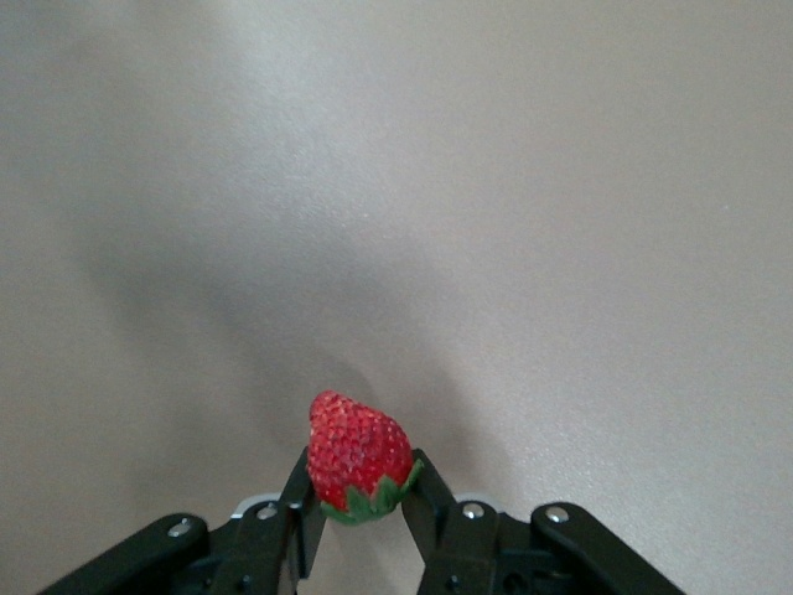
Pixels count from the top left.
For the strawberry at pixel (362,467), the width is 3.0 cm.
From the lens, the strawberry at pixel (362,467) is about 12.8 cm away.
